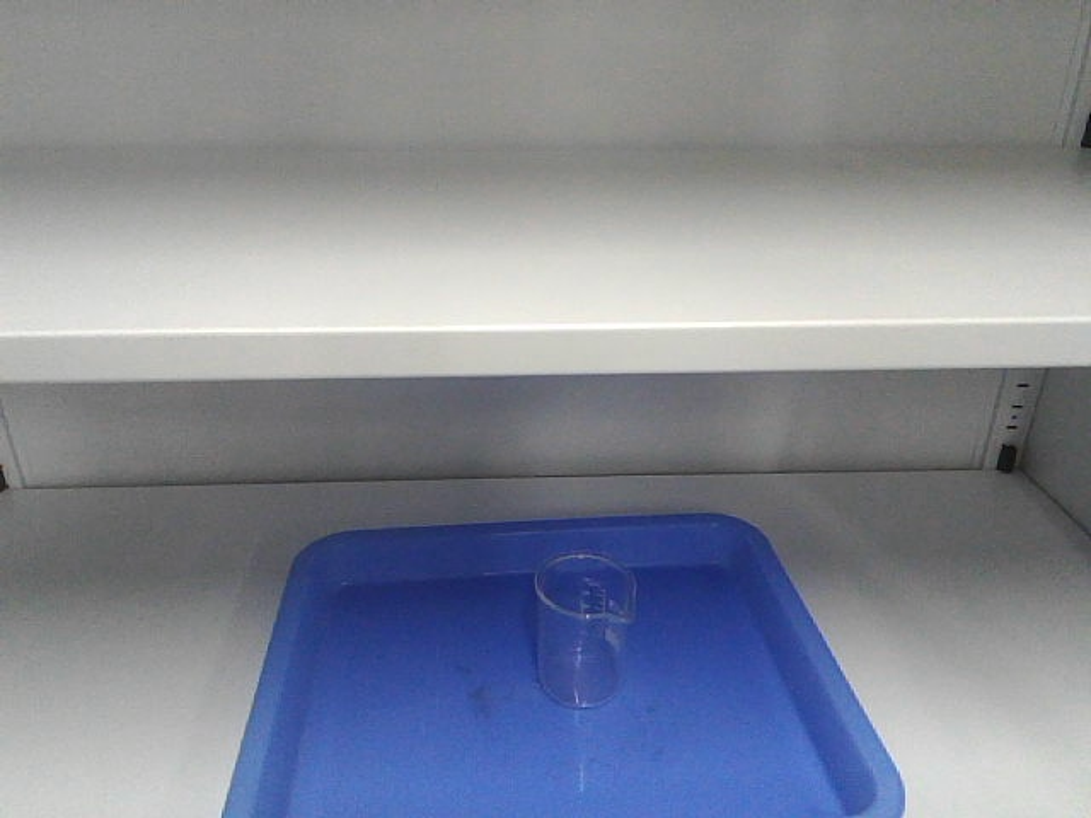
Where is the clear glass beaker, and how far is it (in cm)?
(580, 643), 53.1 cm
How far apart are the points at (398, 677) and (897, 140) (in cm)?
52.6
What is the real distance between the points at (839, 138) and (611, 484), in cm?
32.8
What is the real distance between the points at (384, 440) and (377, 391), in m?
0.046
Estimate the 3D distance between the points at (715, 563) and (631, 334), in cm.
35.8
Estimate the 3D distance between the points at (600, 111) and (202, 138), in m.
0.292
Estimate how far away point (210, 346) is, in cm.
29.0
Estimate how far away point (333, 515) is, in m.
0.677
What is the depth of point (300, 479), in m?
0.727
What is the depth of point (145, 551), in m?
0.636
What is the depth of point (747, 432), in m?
0.730
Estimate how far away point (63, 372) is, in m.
0.292
